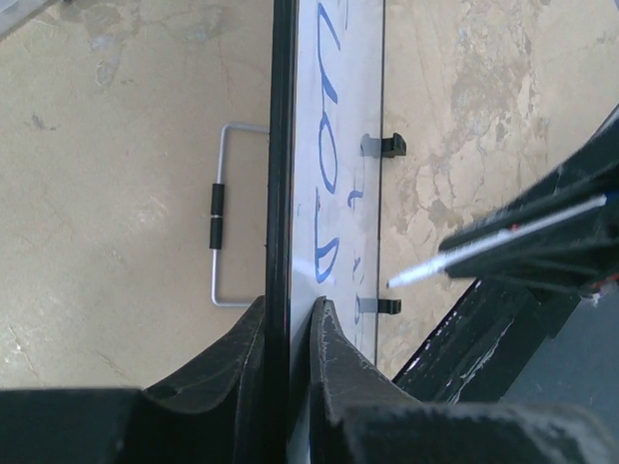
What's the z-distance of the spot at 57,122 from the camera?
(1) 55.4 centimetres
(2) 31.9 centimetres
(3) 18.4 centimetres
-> 2
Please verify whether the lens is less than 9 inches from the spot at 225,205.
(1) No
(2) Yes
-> 1
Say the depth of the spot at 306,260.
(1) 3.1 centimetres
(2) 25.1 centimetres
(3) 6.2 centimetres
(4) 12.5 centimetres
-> 4
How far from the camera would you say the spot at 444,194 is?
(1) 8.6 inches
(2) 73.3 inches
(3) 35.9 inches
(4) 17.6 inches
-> 4
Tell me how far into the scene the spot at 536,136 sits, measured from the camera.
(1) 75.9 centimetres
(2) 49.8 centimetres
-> 2
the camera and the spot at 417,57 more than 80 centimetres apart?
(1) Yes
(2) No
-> 2
